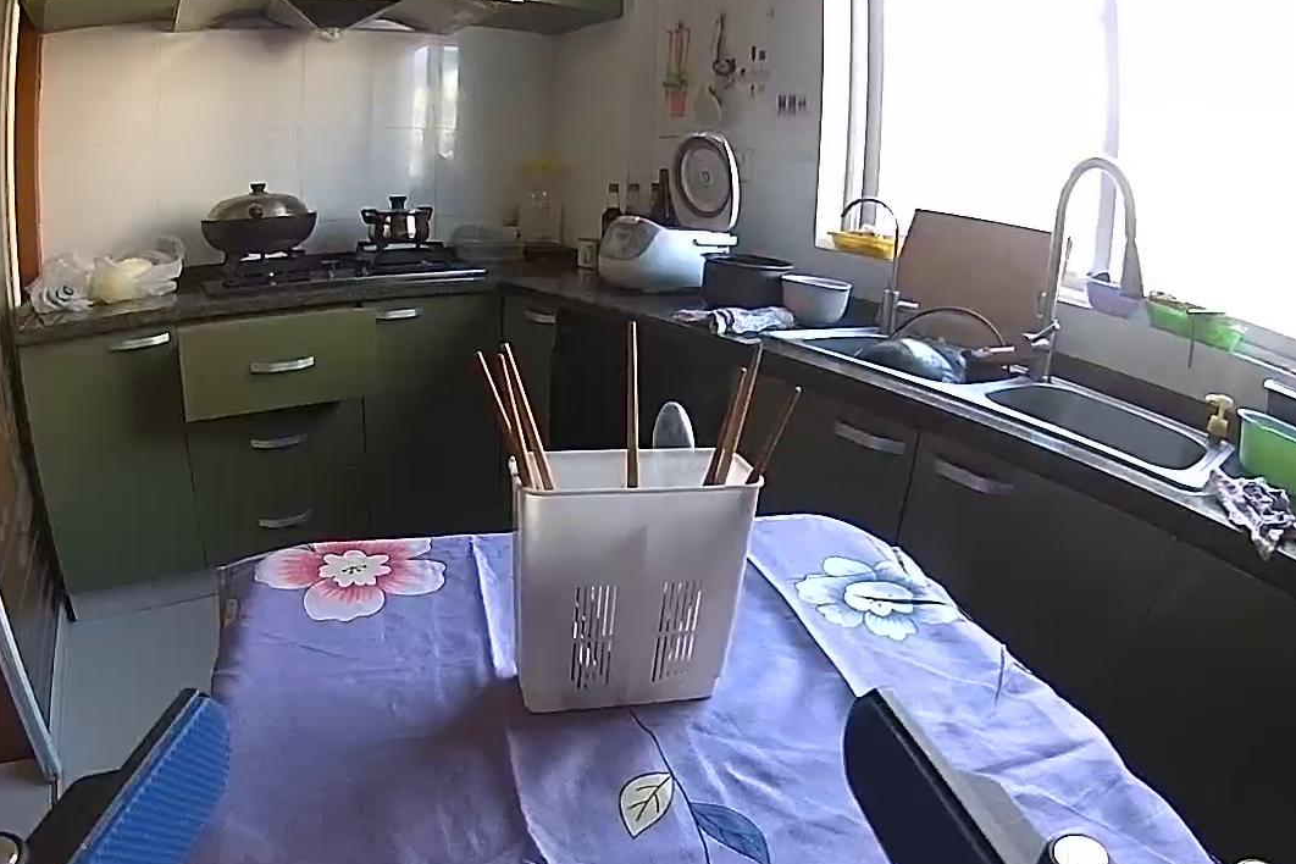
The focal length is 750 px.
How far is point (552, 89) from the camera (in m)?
2.422
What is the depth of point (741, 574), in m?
0.449
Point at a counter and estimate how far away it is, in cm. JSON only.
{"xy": [502, 277], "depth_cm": 197.5}
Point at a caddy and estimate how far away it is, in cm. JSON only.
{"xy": [637, 590], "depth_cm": 44.1}
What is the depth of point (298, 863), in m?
0.345
